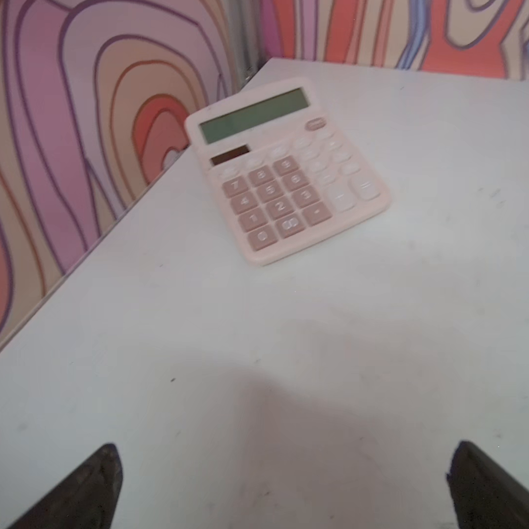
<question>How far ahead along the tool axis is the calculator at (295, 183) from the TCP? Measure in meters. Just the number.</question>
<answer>0.193</answer>
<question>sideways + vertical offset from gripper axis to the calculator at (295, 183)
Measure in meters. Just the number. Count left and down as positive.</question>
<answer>[-0.013, -0.036]</answer>
